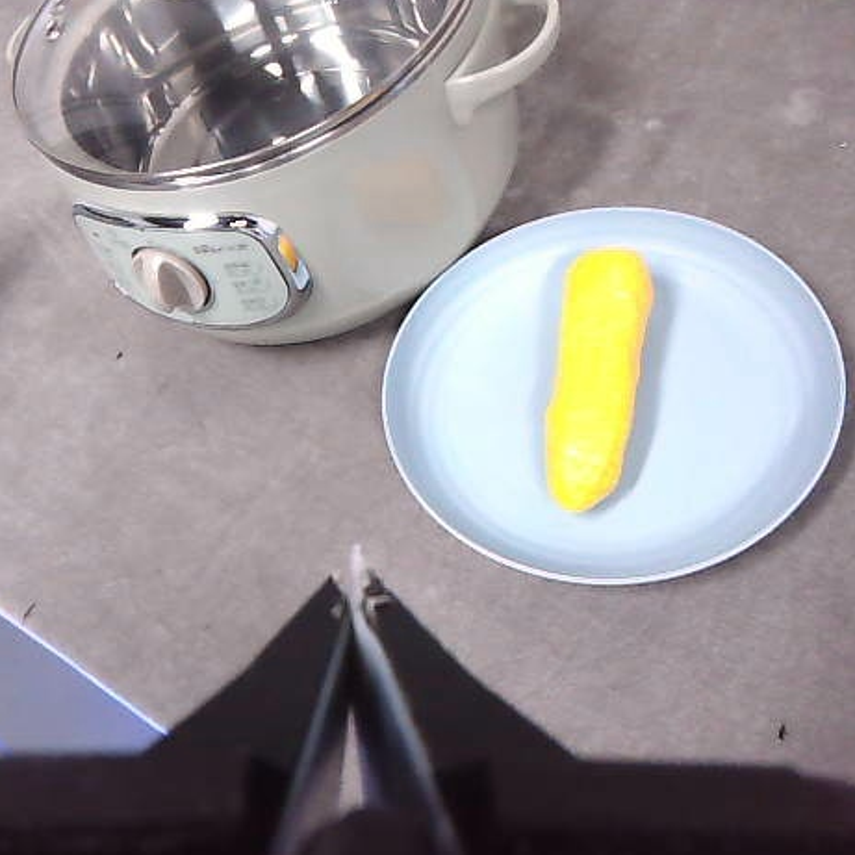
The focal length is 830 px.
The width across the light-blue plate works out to 0.199 meters.
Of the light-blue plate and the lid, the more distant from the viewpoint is the lid.
